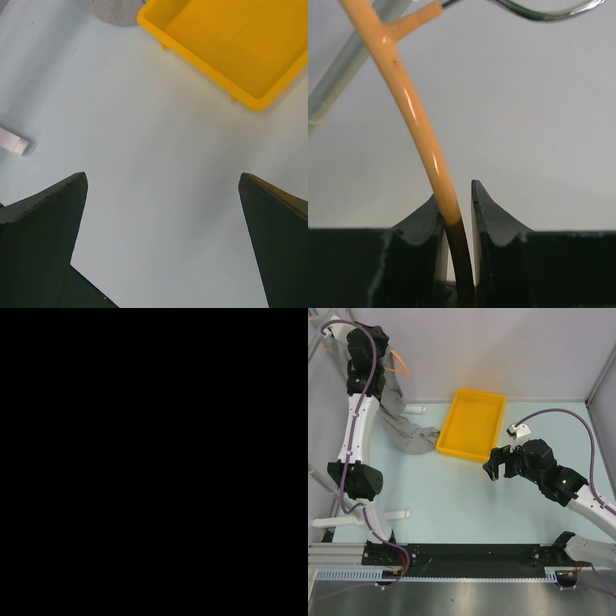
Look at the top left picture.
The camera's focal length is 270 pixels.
Would a 420 mm advance of the TCP along its approach vector fall short of the tray at [263, 30]?
A: No B: Yes
A

What is the lateral distance, with direction, from the gripper tips to the tray at [263, 30]?
A: right by 157 mm B: left by 157 mm
A

